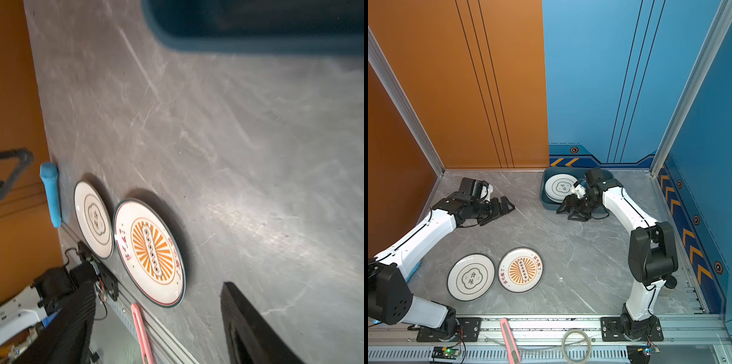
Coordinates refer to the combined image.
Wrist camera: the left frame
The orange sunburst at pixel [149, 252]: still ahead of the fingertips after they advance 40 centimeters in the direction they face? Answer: no
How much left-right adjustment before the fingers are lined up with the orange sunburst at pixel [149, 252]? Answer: 1.0 centimeters to the left
